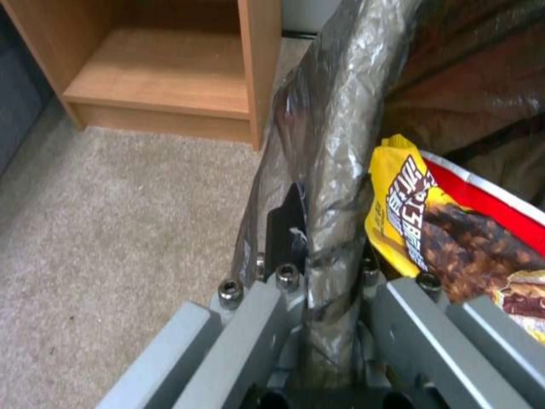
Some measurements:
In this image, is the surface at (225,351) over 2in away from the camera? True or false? True.
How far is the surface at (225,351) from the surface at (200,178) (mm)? 458mm.
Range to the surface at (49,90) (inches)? 23.7in.
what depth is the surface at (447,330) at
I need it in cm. 7.5cm.
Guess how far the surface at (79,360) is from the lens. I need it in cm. 37.3cm.
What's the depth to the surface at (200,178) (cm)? 51.0cm.
